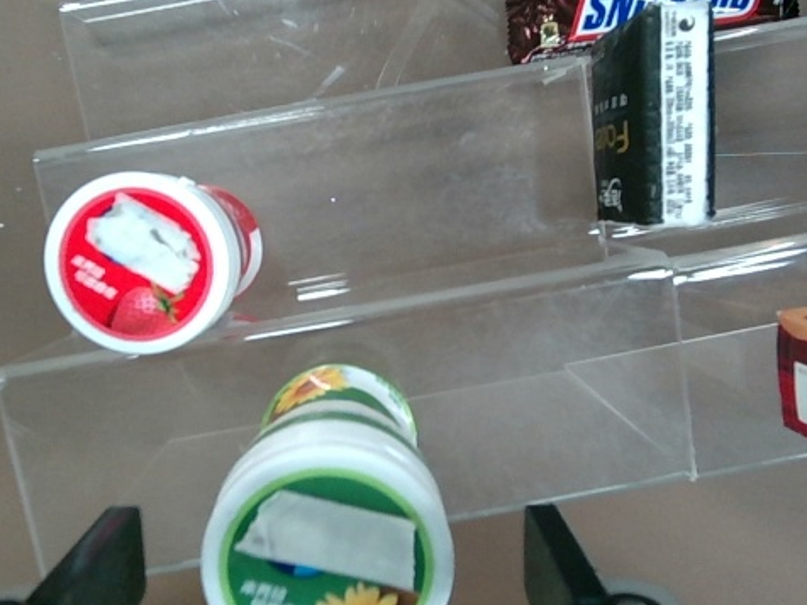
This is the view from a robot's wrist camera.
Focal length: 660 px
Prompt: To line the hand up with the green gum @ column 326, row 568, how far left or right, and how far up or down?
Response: Left: 1 mm, down: 3 mm

